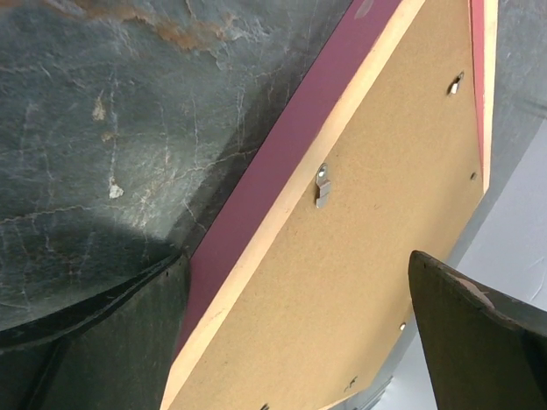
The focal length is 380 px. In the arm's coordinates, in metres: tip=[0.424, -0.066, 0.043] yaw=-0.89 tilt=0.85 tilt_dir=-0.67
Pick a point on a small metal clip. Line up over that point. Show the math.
Small metal clip: pixel (323, 183)
Spot straight below the gripper: (272, 241)
Gap right in the image ≈ 0.042 m
Gap up in the image ≈ 0.002 m
Image right, in the arm's axes = (cos(yaw), sin(yaw)) = (cos(-0.89), sin(-0.89)) = (0.629, -0.777)
Image up, in the arm's axes = (-sin(yaw), cos(yaw)) = (0.777, 0.629)
Move = gap right × image right + gap up × image up = 0.042 × (0.629, -0.777) + 0.002 × (0.777, 0.629) = (0.028, -0.031) m
Goal = tip + move = (0.424, -0.066) + (0.028, -0.031) = (0.452, -0.097) m
Distance to move = √(0.028² + (-0.031)²) = 0.042 m
Lined up before moving (within 0.02 m)? 0.042 ≥ 0.02, so no
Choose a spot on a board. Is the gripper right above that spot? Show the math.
Board: pixel (305, 335)
Spot straight below the gripper: (272, 241)
Gap right in the image ≈ 0.038 m
Gap up in the image ≈ -0.135 m
Image right, in the arm's axes = (cos(yaw), sin(yaw)) = (cos(-0.89), sin(-0.89)) = (0.629, -0.777)
Image up, in the arm's axes = (-sin(yaw), cos(yaw)) = (0.777, 0.629)
Move = gap right × image right + gap up × image up = 0.038 × (0.629, -0.777) + (-0.135) × (0.777, 0.629) = (-0.081, -0.114) m
Goal = tip + move = (0.424, -0.066) + (-0.081, -0.114) = (0.343, -0.180) m
Distance to move = √((-0.081)² + (-0.114)²) = 0.140 m
Lined up (within 0.02 m)? 0.140 ≥ 0.02, so no
